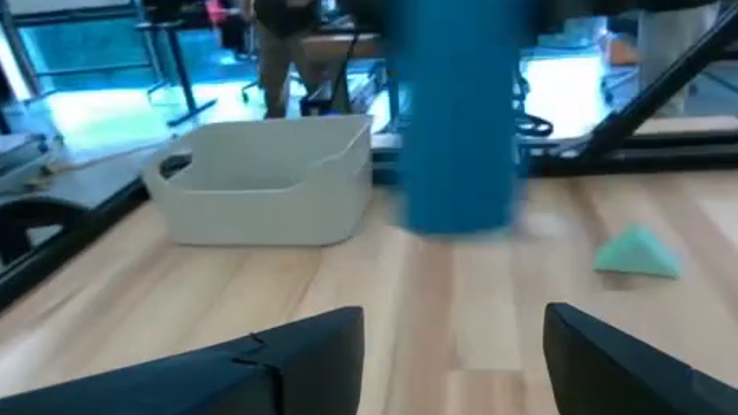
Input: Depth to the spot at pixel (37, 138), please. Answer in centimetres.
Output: 370.5 centimetres
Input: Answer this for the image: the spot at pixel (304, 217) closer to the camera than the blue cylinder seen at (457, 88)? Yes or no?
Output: No
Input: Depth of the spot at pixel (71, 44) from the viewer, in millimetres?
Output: 4382 millimetres
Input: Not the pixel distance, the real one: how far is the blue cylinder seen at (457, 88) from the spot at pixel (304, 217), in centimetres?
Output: 36.2 centimetres
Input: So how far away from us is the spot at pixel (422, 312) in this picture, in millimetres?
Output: 364 millimetres
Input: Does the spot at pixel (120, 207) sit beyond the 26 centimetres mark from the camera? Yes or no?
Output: Yes
